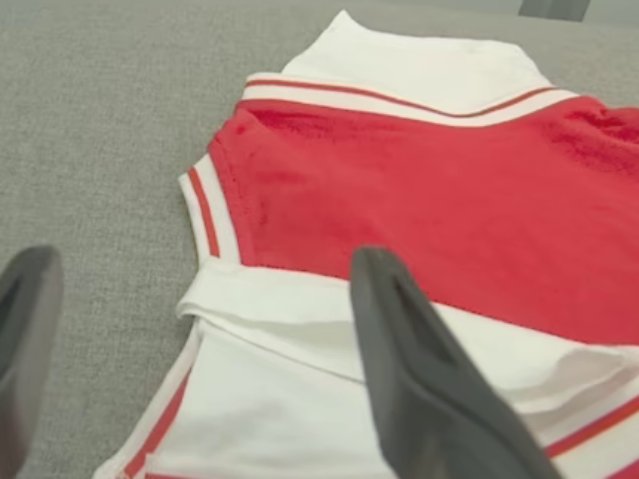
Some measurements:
I'm trying to figure out if the spot at pixel [583, 6] or the spot at pixel [567, 101] is closer to the camera. Which?
Answer:
The spot at pixel [567, 101]
I want to know how far the spot at pixel [417, 25] is from the camera. A rough figure will do. Say it as you would aloud.
Answer:
Forty-six centimetres
In this picture, how far from the camera is the folded sleeve at [212, 278]? A rough figure will do. Say it as you would aloud.
Answer:
Twenty-three centimetres
What distance separates the spot at pixel [117, 110] from the camera? A rough figure will do. Say it as you would aloud.
Answer:
Thirty-three centimetres
For this image, determine the depth of the spot at pixel [442, 396]. A rough figure will do. Say it as you would aloud.
Answer:
Eight centimetres
